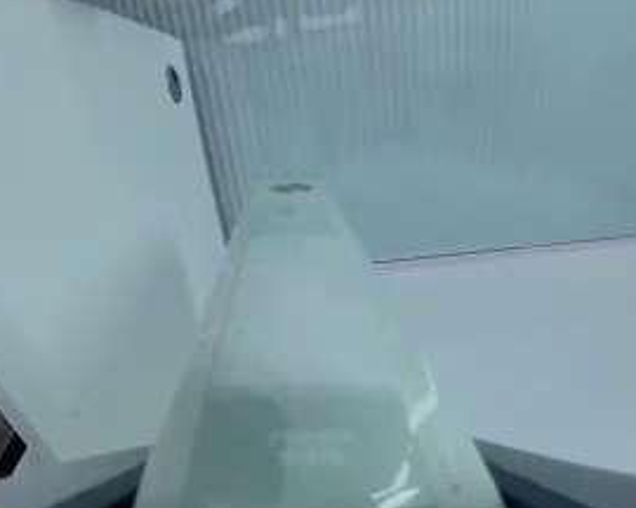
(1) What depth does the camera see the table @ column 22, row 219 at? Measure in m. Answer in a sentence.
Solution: The camera is 0.223 m from the table @ column 22, row 219.
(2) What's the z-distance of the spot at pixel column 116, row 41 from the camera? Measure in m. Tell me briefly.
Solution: Somewhere near 0.366 m.
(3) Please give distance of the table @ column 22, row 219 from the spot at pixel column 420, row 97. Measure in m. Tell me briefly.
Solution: approx 0.678 m
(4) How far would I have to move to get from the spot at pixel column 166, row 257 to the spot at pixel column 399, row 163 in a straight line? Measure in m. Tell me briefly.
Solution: Estimated: 0.501 m.
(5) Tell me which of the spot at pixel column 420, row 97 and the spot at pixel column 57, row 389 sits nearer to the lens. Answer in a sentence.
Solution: The spot at pixel column 57, row 389 is closest.
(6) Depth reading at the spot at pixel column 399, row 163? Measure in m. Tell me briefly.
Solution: About 0.730 m from the camera.
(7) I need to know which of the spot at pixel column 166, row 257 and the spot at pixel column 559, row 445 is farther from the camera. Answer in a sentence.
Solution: The spot at pixel column 559, row 445 is further away.
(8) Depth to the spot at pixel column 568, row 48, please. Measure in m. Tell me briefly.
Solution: Estimated at 0.601 m.
